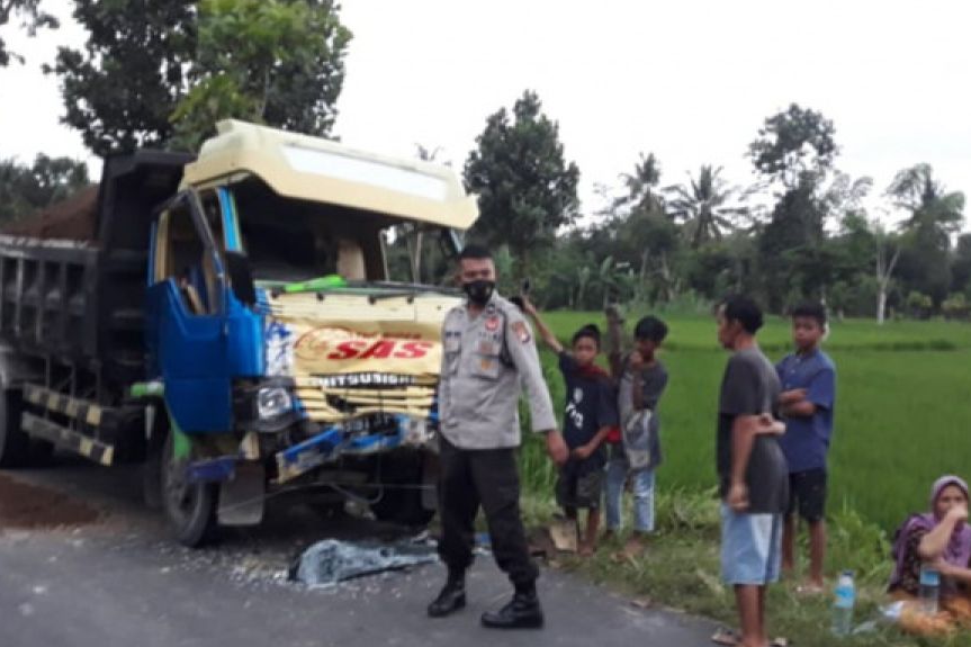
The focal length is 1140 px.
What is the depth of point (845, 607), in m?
5.078
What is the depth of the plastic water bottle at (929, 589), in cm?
517.6
